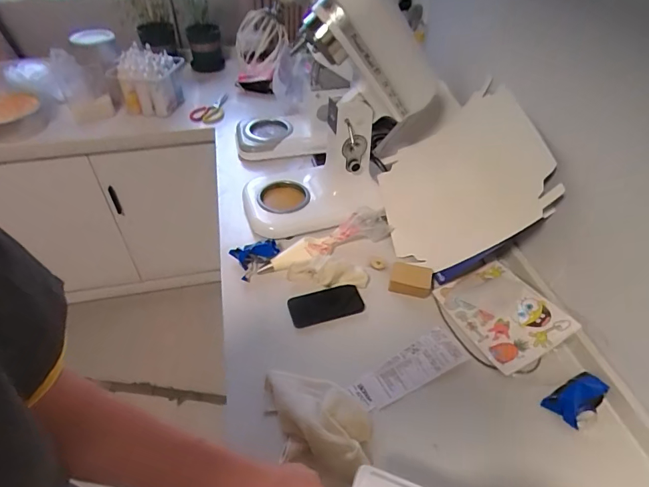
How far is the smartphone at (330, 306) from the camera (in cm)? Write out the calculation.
Edges: (290, 315), (361, 297)
Actual span across the line of sight ≈ 15.3 cm
Span in pixels = sqrt((361 - 290)^2 + (315 - 297)^2) = 73 px
Focal length ≈ 410 px
Distance = focal length * actual span / span in pixels = 410 * 15.3 / 73 = 85.9 cm
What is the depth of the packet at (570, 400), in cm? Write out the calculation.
Edges: (597, 377), (559, 415)
Actual span across the line of sight ≈ 9.2 cm
Span in pixels = sqrt((597 - 559)^2 + (415 - 377)^2) = 54 px
Distance = focal length * actual span / span in pixels = 410 * 9.2 / 54 = 69.9 cm
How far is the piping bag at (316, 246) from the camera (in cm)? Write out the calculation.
Edges: (256, 271), (392, 228)
Actual span across the line of sight ≈ 32.5 cm
Span in pixels = sqrt((392 - 256)^2 + (271 - 228)^2) = 143 px
Distance = focal length * actual span / span in pixels = 410 * 32.5 / 143 = 93.2 cm
